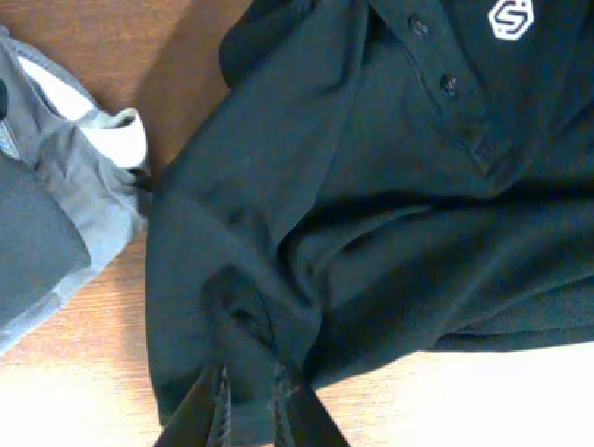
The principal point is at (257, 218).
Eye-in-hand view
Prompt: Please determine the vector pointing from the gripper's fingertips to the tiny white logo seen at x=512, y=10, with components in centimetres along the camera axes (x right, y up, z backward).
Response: [14.1, 14.7, -16.3]

